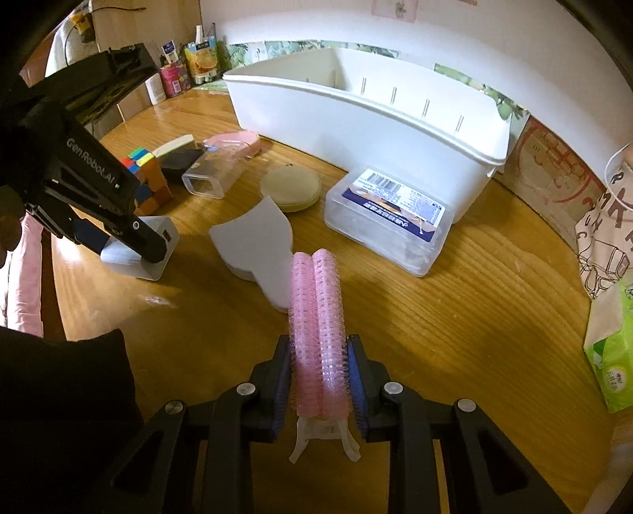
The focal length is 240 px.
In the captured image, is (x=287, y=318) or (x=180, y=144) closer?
(x=287, y=318)

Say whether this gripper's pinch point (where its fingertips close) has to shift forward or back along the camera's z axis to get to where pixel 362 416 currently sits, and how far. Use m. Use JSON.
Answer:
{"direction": "back", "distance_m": 0.057}

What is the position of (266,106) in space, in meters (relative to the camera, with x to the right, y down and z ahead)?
(-0.058, -0.185, 0.208)

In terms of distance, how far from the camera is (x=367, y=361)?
3.66 inches

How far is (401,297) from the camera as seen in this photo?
16.5 centimetres

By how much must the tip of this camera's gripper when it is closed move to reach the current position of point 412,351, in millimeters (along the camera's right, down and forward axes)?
(59, 11, 18)

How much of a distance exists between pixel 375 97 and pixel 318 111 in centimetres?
24.6

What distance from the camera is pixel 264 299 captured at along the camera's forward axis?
0.16 meters

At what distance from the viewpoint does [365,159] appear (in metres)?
0.19

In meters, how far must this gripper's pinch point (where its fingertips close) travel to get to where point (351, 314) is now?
0.04

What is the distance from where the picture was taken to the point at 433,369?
0.463ft

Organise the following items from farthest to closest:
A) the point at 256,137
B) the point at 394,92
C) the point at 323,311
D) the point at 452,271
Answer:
the point at 394,92, the point at 256,137, the point at 452,271, the point at 323,311

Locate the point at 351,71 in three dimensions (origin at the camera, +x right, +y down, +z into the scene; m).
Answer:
(0.054, -0.367, 0.312)

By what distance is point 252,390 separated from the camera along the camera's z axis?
75 millimetres

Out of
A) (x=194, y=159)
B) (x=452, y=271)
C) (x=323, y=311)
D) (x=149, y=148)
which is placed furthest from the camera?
(x=149, y=148)

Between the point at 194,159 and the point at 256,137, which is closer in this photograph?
the point at 194,159

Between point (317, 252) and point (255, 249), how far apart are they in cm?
4.8

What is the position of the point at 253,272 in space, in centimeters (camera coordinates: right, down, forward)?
(-4.3, -0.5, 15.3)

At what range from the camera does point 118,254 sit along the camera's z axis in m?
0.14

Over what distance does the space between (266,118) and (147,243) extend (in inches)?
7.48

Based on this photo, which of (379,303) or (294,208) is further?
(294,208)

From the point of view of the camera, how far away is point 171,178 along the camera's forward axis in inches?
8.44

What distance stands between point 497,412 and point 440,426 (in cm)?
11.9

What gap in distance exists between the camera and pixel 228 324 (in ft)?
0.51

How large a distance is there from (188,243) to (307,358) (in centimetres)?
14.8

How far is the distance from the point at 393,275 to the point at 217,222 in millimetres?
151

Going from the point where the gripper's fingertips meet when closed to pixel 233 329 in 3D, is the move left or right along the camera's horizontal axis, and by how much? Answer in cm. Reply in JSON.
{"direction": "left", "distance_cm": 5.9}
